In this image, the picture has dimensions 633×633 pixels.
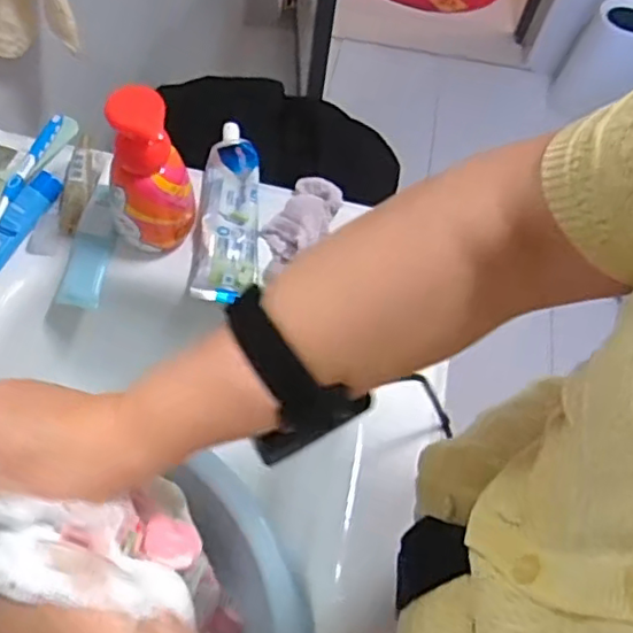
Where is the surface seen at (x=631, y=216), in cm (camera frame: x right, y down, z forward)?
(11.2, -3.8, 26.2)

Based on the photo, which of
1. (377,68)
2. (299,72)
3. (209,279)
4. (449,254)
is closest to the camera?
(449,254)

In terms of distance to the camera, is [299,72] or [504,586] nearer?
[504,586]

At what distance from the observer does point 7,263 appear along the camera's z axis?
58.6cm

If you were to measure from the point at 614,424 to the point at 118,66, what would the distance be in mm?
2033

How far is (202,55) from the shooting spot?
6.560 feet

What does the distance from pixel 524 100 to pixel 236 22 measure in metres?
0.843

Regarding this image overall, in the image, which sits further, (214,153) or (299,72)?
(299,72)

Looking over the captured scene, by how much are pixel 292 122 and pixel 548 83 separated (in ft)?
3.111

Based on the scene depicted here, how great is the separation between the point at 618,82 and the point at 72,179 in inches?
56.86

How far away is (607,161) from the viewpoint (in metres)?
0.264

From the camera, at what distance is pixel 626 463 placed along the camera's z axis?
24.3 cm

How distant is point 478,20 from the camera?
196.3 centimetres

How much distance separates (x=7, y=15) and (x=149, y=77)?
1.494 metres

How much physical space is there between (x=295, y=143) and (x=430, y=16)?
1.096 m

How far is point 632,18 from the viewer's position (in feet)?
5.131

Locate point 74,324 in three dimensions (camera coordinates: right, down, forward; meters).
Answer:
(-0.224, 0.006, 0.610)

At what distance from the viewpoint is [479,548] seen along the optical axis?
334mm

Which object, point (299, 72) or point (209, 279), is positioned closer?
point (209, 279)

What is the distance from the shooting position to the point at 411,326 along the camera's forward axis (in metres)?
0.331

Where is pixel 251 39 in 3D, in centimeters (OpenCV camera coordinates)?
(-20.2, -85.4, 199.8)

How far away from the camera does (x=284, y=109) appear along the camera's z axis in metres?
1.140

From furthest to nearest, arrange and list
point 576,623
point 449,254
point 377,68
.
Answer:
point 377,68, point 449,254, point 576,623
